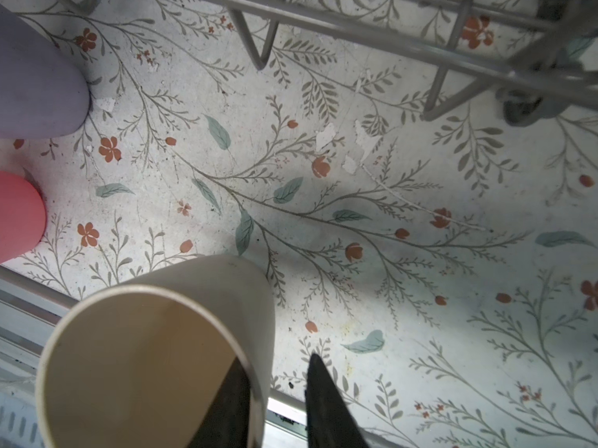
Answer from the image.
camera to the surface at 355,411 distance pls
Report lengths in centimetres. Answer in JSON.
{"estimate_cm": 18.8}

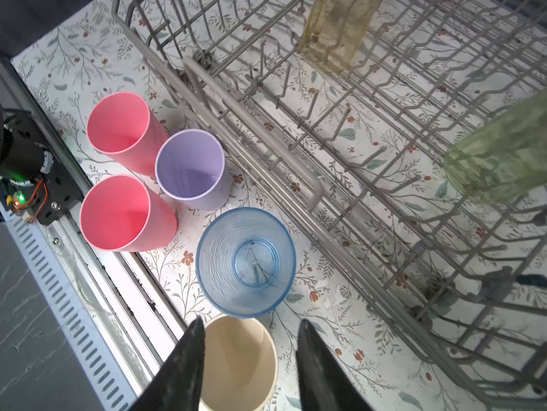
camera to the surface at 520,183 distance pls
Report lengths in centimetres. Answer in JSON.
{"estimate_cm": 24.5}

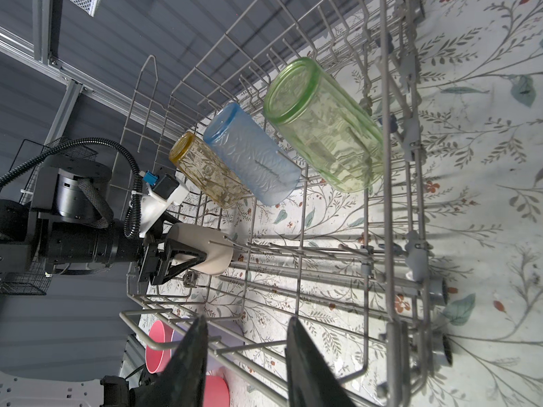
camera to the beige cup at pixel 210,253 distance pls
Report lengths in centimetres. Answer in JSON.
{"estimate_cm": 37.1}

